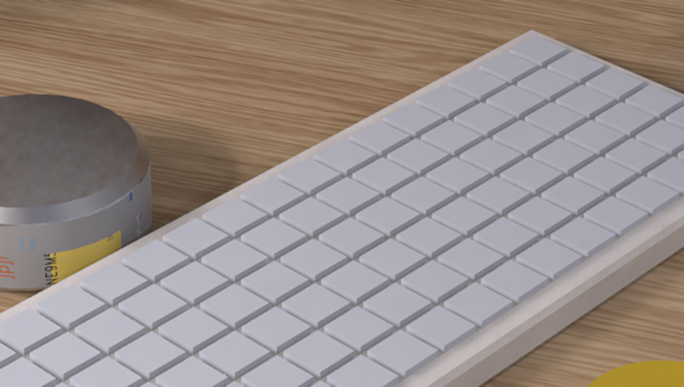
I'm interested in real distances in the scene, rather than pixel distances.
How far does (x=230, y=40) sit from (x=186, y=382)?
25.7 cm

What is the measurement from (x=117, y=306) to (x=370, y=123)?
5.87 inches

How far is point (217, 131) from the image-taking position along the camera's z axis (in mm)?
851

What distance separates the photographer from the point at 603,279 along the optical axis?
750 mm

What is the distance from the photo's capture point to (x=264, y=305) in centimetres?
72.3

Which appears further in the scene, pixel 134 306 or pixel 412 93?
pixel 412 93

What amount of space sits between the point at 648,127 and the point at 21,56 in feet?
0.848

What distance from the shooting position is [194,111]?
0.863 m

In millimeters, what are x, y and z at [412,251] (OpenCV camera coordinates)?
(24, 20, 752)

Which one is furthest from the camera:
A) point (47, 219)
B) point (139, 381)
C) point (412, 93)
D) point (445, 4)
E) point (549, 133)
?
point (445, 4)

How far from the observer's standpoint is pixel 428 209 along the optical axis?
775mm

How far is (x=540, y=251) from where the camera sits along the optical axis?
0.754m

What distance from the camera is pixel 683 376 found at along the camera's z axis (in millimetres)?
339

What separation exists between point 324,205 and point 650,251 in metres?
0.115

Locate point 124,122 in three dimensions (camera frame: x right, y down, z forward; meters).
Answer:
(-0.078, -0.025, 0.785)

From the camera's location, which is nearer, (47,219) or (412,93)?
(47,219)

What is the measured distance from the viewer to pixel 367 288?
2.404ft

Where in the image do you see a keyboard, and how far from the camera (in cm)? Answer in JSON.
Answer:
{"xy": [389, 243], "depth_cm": 75.6}
